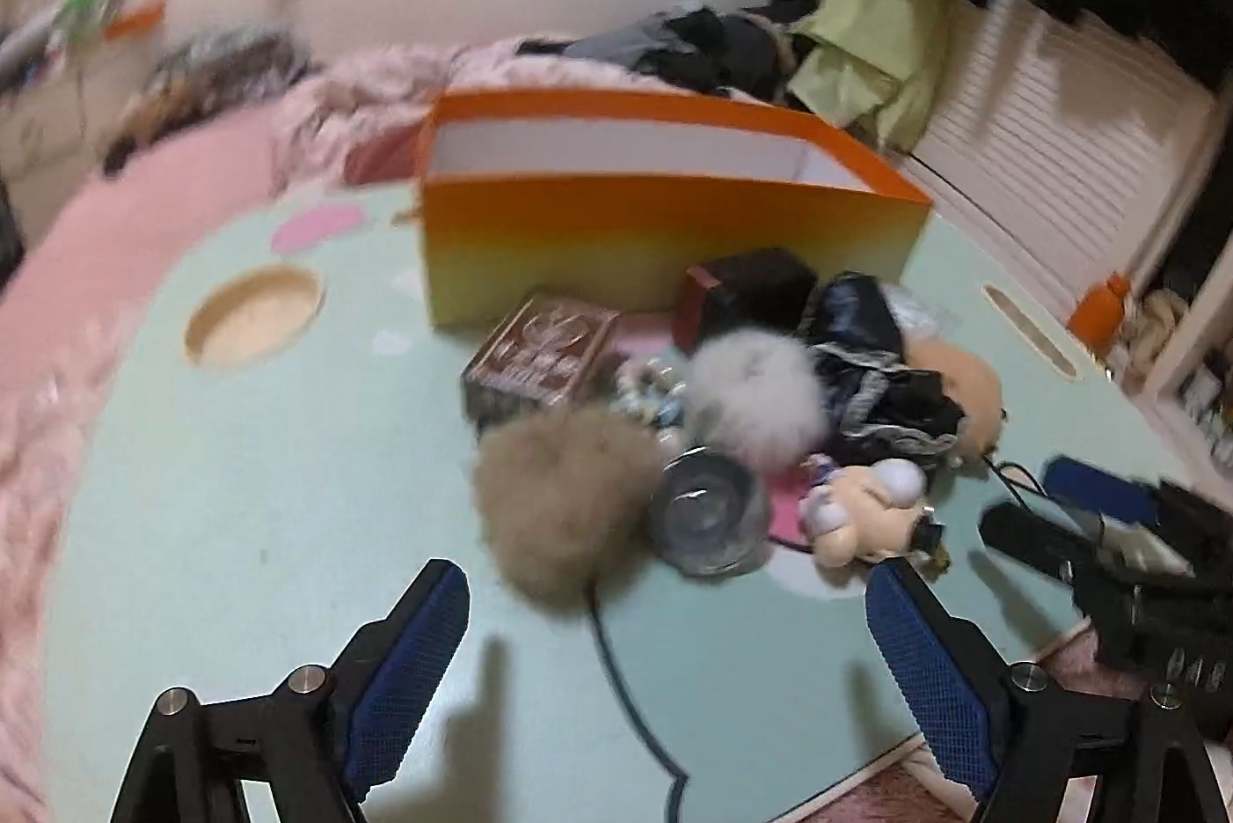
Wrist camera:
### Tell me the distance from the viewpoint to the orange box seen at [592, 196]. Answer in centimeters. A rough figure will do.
18 centimeters

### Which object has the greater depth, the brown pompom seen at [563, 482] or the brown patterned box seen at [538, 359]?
the brown patterned box

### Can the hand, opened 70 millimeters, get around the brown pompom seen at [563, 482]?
yes

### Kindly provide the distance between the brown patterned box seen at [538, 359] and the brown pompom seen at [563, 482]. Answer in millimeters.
57 millimeters

